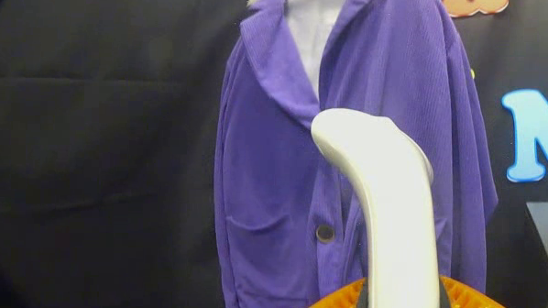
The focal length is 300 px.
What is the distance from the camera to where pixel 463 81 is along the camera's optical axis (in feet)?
0.905

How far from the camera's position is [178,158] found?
964 mm

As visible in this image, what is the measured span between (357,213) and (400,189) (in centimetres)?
18.0

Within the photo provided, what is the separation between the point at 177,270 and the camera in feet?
2.962

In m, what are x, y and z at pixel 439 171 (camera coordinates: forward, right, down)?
(0.272, 0.168, 0.022)

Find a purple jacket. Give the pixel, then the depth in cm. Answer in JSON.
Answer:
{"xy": [282, 162], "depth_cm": 38.6}

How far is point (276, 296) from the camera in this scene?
38.8 centimetres

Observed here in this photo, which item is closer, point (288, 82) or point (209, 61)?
point (288, 82)

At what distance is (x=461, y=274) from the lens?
0.262m

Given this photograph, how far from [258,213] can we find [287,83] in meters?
0.195

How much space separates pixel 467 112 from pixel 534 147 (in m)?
0.562

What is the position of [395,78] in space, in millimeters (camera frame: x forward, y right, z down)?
(305, 131, -98)

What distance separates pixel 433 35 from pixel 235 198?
36.1 cm

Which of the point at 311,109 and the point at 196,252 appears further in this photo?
the point at 196,252

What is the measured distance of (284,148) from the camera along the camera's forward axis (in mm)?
382

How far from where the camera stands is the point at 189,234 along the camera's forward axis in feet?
3.118

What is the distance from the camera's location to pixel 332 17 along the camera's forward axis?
15.04 inches

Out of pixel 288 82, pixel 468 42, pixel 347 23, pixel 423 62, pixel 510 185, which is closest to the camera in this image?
pixel 423 62
